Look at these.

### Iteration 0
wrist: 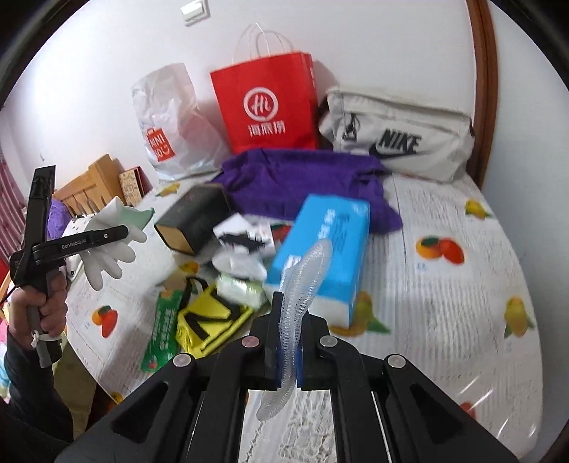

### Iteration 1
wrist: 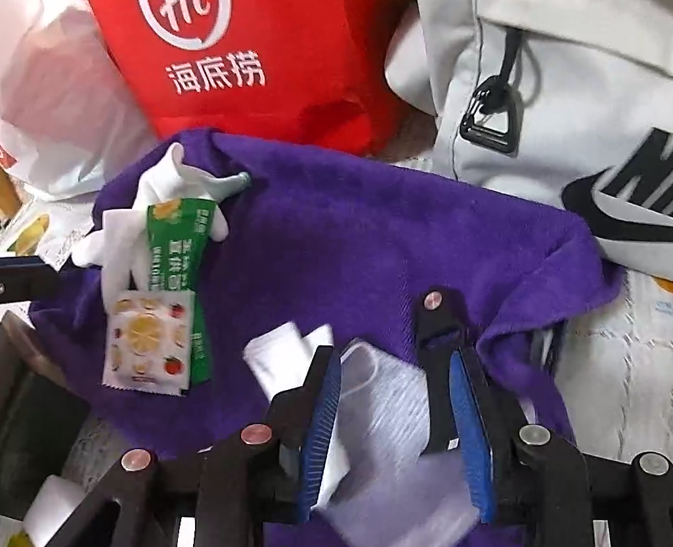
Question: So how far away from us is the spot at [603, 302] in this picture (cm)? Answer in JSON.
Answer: {"estimate_cm": 16.6}

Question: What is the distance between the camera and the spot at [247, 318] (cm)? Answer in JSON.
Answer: {"estimate_cm": 23.8}

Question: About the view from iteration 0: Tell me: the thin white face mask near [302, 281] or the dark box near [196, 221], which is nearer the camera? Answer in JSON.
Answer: {"estimate": "thin white face mask"}

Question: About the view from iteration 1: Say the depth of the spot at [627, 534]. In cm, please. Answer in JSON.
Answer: {"estimate_cm": 5.1}

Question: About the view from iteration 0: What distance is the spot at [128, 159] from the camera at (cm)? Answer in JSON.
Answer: {"estimate_cm": 75.6}

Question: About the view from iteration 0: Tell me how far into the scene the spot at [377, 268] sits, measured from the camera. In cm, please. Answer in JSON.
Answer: {"estimate_cm": 26.5}

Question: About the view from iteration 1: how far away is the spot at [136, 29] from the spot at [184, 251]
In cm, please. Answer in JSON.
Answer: {"estimate_cm": 18.3}

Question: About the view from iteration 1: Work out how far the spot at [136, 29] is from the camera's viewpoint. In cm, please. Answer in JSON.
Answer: {"estimate_cm": 24.7}

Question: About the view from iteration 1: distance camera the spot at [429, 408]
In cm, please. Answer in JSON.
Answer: {"estimate_cm": 17.5}

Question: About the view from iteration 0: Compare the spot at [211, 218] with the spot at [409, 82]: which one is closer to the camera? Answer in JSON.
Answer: {"estimate": "spot at [211, 218]"}

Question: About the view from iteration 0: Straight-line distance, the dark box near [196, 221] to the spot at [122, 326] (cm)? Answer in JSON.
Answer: {"estimate_cm": 20.8}

